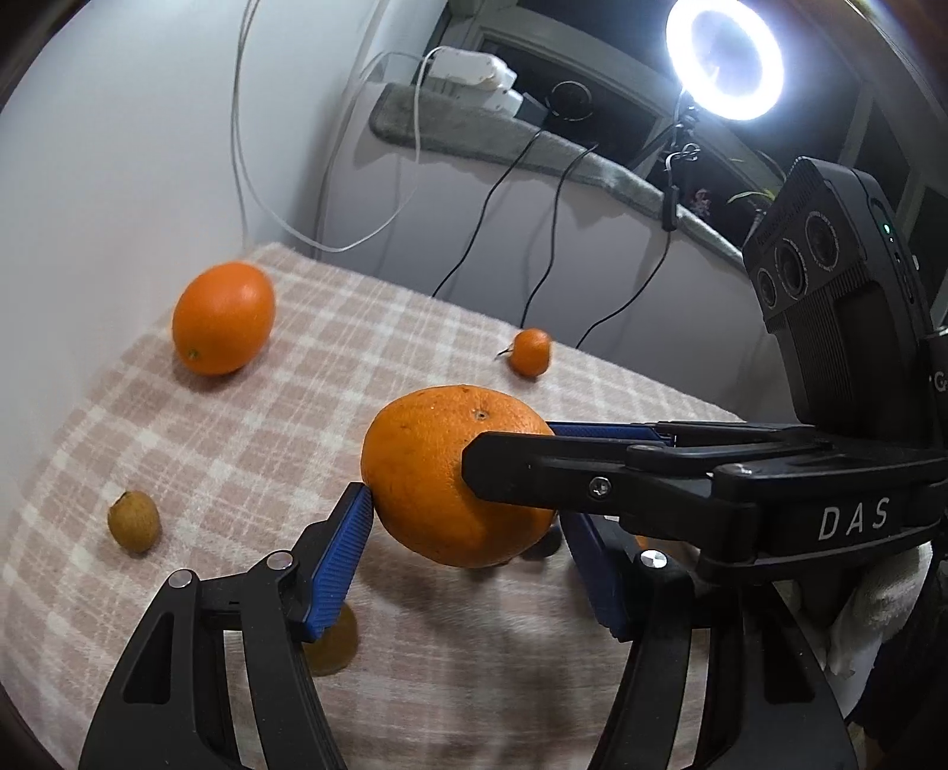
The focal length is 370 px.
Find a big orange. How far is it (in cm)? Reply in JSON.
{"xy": [413, 445], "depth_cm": 10.9}
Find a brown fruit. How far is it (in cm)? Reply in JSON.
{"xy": [333, 651], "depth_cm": 9.8}
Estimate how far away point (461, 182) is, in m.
0.421
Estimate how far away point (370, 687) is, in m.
0.106
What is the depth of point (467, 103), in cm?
35.0
